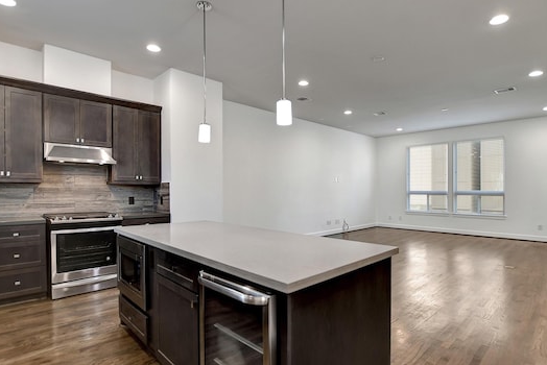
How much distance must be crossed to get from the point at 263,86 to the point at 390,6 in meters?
2.45

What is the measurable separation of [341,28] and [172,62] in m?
2.24

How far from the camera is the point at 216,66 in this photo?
13.7 ft

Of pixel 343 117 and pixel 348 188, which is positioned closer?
pixel 343 117

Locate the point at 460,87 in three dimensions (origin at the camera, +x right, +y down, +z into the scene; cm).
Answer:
(305, -155, 495)

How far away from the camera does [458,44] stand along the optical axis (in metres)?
3.50

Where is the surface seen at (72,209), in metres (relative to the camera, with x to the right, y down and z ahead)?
(-2.71, 0.36, 4.06)

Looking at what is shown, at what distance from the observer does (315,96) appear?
551 centimetres

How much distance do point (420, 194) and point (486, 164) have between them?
6.02ft

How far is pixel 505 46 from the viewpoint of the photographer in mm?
3544

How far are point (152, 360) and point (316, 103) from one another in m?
5.05

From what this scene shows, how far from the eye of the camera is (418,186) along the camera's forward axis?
9008mm

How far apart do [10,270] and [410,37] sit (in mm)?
5061

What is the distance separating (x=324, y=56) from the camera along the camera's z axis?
3835 mm

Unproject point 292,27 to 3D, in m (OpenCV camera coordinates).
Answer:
(0.20, -1.60, 3.15)

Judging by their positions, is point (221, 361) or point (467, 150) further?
point (467, 150)

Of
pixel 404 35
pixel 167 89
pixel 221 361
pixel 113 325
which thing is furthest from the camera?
pixel 167 89

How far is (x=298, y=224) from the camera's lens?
23.3 feet

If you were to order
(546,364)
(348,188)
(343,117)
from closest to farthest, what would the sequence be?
(546,364), (343,117), (348,188)

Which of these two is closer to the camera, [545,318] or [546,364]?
[546,364]

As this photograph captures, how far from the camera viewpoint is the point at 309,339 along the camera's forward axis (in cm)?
130

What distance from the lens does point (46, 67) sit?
3.62m

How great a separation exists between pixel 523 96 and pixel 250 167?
5.15 m
